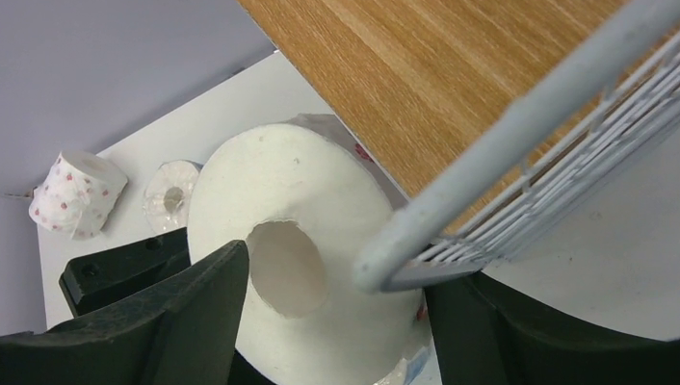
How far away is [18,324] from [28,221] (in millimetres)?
214

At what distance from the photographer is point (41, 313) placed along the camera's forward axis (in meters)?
0.831

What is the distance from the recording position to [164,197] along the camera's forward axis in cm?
56.3

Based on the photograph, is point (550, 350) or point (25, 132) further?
point (25, 132)

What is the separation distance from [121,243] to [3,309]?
0.925ft

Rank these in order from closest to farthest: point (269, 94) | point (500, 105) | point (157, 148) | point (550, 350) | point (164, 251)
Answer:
1. point (550, 350)
2. point (500, 105)
3. point (164, 251)
4. point (269, 94)
5. point (157, 148)

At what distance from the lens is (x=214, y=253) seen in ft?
0.414

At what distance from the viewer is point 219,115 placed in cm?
68.1

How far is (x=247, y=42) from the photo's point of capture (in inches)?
25.01

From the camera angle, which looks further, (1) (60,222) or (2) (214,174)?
(1) (60,222)

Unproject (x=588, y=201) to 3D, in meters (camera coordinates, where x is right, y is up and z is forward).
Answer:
(0.270, -0.010, 0.447)

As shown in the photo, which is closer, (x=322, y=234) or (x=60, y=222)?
(x=322, y=234)

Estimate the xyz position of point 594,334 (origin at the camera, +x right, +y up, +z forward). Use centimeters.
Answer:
(4.2, -2.4, 6.8)

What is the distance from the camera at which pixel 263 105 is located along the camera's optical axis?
25.49 inches

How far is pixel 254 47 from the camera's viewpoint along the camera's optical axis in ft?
2.138

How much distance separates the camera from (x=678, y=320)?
0.400 meters

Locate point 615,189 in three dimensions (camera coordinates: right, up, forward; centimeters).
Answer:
(29.3, 0.4, 43.8)

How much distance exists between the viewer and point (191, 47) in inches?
24.06

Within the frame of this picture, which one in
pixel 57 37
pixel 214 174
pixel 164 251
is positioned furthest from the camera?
pixel 57 37

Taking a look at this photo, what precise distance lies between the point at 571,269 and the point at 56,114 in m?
0.767

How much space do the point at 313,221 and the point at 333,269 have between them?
0.018 meters
